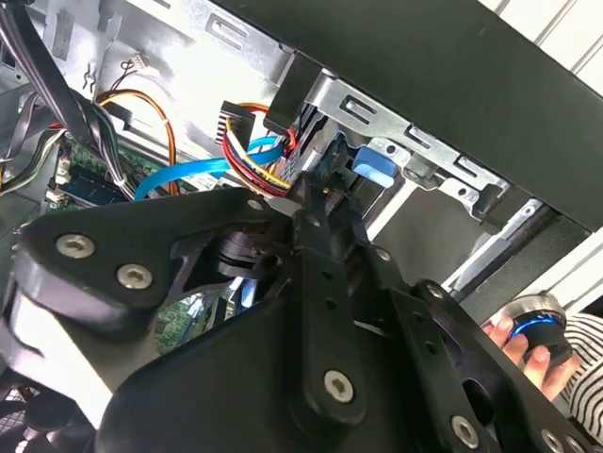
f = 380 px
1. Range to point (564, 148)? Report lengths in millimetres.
123 mm
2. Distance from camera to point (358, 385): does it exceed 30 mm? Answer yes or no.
Yes
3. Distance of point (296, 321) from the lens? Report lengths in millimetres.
76 mm
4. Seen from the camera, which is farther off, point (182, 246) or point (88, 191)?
Point (88, 191)
